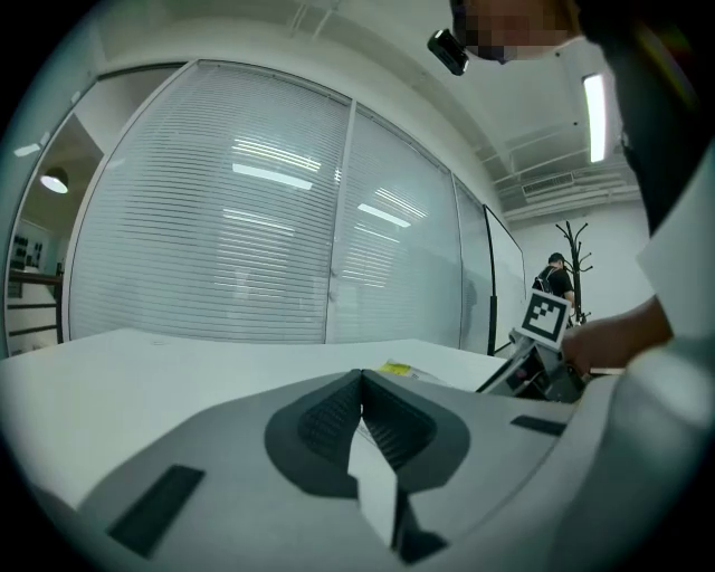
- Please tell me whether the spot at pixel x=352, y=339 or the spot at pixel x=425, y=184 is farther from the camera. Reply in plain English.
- Farther: the spot at pixel x=425, y=184
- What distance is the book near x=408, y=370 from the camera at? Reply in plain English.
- Roughly 30.0 centimetres from the viewpoint.
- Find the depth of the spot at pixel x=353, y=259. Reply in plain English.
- Somewhere near 70.9 centimetres.
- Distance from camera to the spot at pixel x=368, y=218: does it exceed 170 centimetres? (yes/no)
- No
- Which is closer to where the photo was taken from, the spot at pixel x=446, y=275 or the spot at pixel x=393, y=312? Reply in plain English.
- The spot at pixel x=393, y=312 is closer.
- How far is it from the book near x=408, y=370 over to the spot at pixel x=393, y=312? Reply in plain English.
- approx 51.5 centimetres
